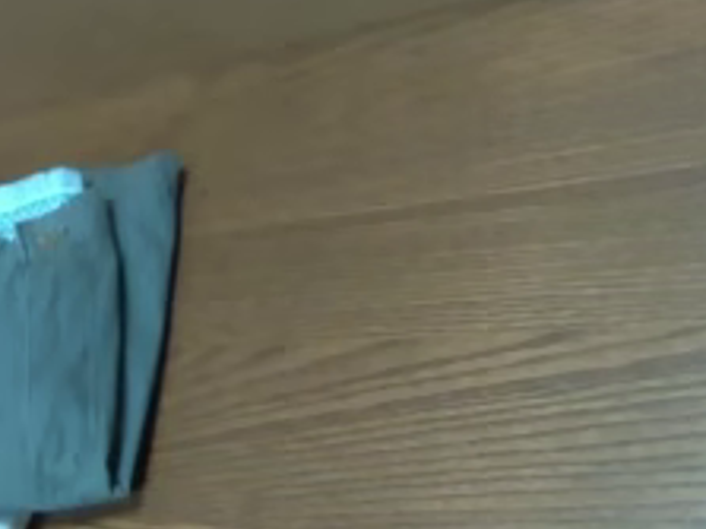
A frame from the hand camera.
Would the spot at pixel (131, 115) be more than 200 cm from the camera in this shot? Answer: No.
